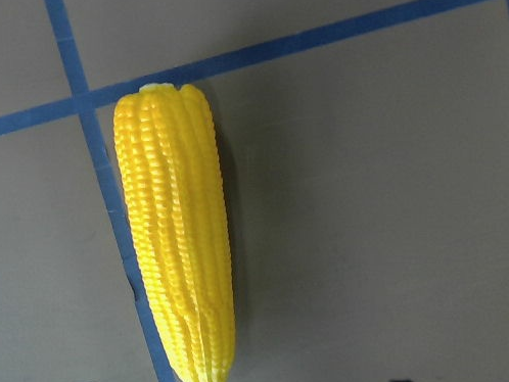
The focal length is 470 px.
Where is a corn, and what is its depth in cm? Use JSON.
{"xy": [165, 141], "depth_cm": 22.0}
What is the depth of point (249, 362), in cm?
29.0
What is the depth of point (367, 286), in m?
0.28
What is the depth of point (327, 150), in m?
0.27
